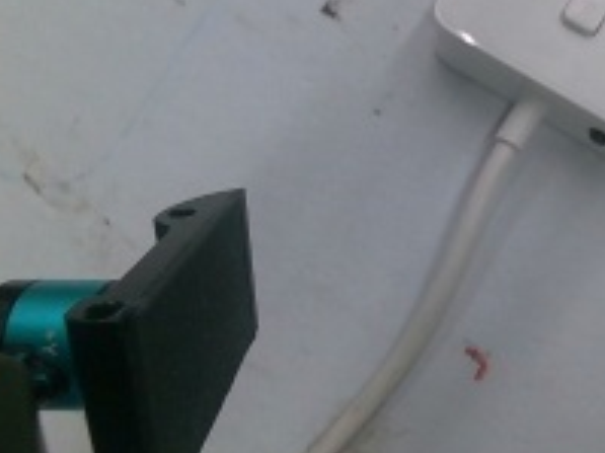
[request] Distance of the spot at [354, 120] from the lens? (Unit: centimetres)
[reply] Approximately 23.6 cm.
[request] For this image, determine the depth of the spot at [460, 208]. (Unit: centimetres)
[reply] About 22.1 cm.
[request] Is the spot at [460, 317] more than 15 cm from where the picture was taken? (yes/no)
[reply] yes
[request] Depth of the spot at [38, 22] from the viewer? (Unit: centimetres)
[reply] About 27.4 cm.
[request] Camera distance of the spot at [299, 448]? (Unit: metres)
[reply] Depth: 0.222 m.
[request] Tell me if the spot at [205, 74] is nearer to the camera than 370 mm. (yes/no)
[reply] yes
